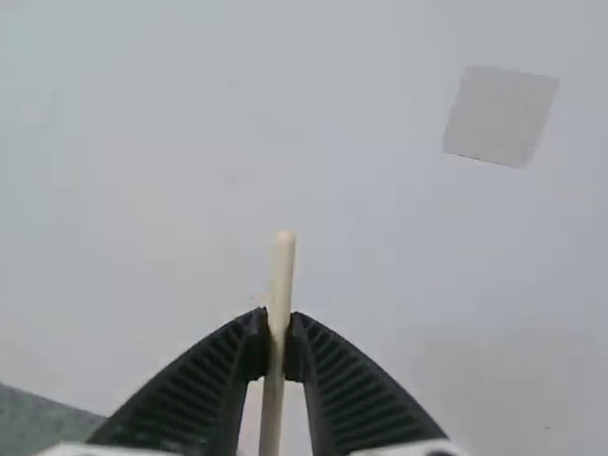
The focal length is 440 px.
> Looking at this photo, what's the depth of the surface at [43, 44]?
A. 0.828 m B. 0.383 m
B
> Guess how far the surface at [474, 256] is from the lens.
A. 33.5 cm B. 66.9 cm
A
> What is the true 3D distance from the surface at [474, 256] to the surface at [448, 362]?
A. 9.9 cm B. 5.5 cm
A
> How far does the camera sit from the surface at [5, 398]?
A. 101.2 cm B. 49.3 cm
B
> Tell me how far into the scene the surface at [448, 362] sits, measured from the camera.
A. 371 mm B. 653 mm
A
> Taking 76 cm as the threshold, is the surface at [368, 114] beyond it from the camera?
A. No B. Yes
A
